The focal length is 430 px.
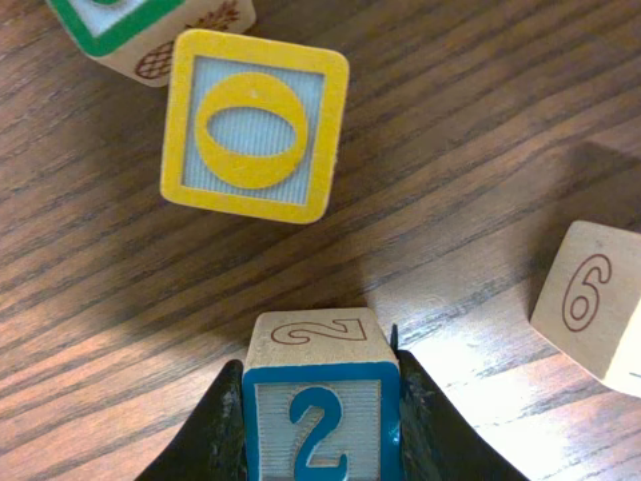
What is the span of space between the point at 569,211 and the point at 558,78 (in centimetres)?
3.2

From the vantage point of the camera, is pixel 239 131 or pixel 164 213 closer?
pixel 239 131

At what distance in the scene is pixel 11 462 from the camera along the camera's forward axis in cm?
11.8

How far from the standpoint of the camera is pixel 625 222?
11.0cm

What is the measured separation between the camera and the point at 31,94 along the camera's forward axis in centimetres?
10.2

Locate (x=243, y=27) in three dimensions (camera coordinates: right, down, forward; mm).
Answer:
(-17, -48, 97)

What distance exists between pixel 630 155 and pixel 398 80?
6.0 centimetres

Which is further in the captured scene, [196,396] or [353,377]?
[196,396]

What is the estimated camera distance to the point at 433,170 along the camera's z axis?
0.107 m

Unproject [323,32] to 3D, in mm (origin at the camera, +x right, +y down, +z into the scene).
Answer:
(1, -49, 101)

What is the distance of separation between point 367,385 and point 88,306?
0.076m

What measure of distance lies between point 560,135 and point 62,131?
12.1 cm

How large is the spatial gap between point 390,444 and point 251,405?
0.078 ft

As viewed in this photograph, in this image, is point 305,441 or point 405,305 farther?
point 405,305

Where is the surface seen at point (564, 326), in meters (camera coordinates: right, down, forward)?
(0.056, 0.020, 0.100)

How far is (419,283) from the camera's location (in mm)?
112

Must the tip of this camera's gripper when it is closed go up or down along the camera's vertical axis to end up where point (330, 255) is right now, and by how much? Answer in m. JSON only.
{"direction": "up", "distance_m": 0.030}

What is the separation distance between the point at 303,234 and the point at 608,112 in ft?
0.261

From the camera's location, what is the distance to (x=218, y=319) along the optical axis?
0.112m

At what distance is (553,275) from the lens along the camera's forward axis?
10.9 centimetres

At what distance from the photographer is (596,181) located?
10.8cm

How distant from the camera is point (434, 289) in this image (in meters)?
0.112

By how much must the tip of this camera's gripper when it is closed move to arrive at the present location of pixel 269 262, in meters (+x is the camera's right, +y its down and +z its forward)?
(-0.010, -0.029, 0.015)

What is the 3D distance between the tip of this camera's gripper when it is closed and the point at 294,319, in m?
0.018

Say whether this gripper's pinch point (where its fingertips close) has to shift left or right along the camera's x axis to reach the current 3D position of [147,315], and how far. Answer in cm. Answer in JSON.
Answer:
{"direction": "left", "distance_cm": 4.2}
